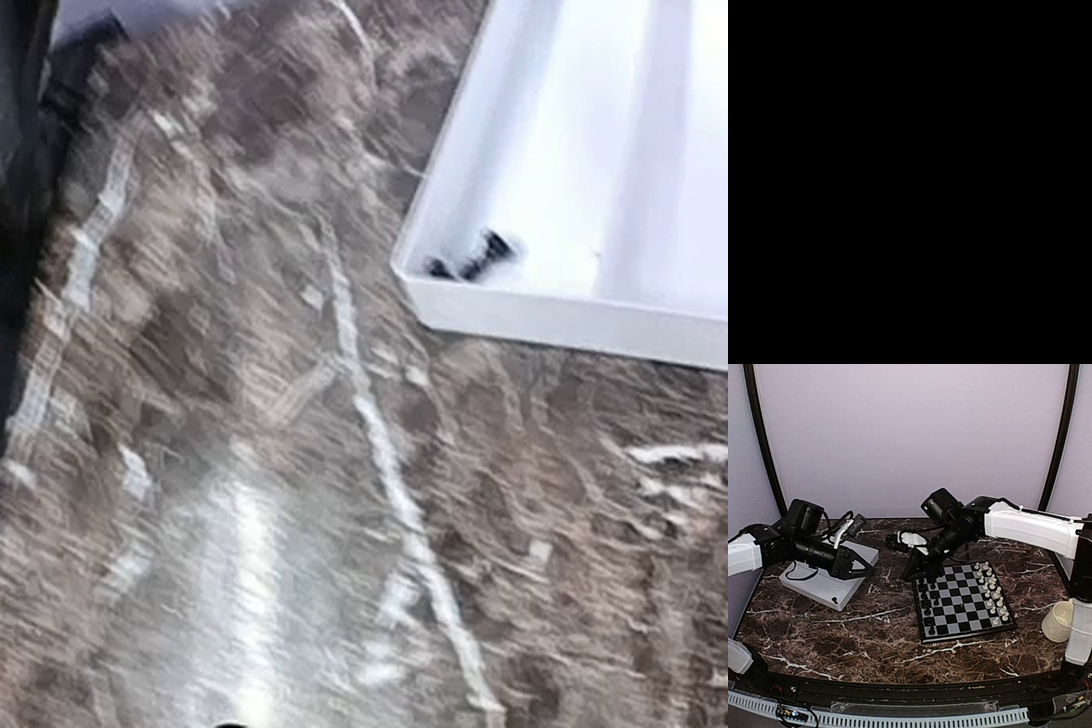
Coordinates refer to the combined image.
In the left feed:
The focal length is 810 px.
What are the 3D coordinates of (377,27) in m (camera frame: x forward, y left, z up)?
(0.491, -0.010, 0.216)

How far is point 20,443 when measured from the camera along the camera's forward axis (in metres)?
0.40

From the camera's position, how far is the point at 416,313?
346 millimetres

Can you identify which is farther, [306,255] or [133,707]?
[306,255]

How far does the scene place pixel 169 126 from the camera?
0.50 metres

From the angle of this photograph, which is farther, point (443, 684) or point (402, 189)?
point (402, 189)

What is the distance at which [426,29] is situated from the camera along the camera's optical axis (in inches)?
18.68

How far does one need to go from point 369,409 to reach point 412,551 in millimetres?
67

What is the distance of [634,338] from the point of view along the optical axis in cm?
30.4

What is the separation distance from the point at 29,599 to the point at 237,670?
11.7 cm

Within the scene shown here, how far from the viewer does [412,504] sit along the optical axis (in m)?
0.31

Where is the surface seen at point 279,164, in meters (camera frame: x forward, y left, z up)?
(0.445, 0.046, 0.112)

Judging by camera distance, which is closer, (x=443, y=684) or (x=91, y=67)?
(x=443, y=684)

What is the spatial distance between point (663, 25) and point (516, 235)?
6.90 inches

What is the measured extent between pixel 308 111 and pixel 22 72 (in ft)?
1.16

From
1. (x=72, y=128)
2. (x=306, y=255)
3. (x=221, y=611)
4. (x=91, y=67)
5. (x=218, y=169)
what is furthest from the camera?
(x=91, y=67)

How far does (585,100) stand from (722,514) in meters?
0.23

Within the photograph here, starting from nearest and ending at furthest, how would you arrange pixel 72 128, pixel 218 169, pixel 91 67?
pixel 218 169, pixel 72 128, pixel 91 67

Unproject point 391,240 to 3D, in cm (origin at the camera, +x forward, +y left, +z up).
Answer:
(38.9, -1.3, 6.0)

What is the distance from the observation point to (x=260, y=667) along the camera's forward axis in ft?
0.97

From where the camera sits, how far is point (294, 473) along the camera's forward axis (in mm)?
336

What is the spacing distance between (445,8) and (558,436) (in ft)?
1.01

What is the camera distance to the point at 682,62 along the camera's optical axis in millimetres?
395
